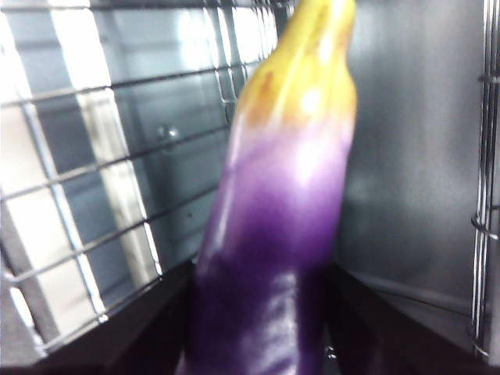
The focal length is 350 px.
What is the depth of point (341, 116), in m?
0.104
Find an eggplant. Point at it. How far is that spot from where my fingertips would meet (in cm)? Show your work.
Where the fingertips would meet: at (259, 270), depth ≈ 12.3 cm
Eggplant: at (258, 322), depth ≈ 9.4 cm
Ahead = object depth − fingertip depth = 9.4 − 12.3 = -2.9 cm
Right of the fingertips ≈ 0.0 cm
Down from the fingertips ≈ 0.6 cm
Straight-line distance = √(ahead² + right² + down²) = √((-2.9)² + 0.0² + 0.6²) = 3.0 cm
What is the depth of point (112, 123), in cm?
19.2
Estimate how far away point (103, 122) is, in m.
0.188
